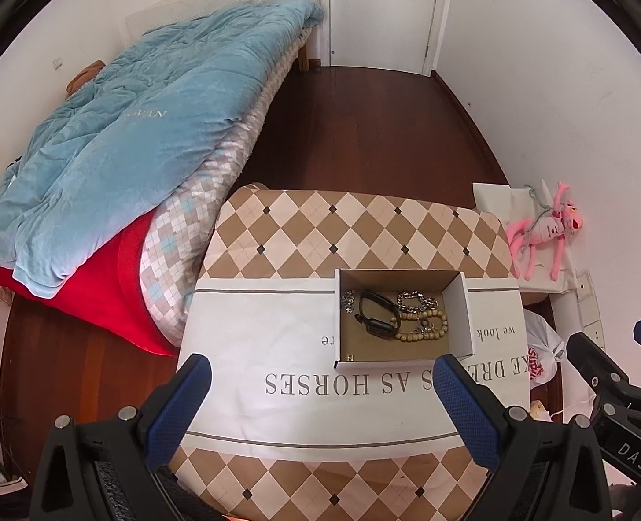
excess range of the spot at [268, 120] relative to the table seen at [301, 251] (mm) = 952
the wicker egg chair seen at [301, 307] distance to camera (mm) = no wicker egg chair in this image
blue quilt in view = yes
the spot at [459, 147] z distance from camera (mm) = 1301
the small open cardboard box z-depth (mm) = 328
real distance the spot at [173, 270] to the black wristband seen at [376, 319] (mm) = 345
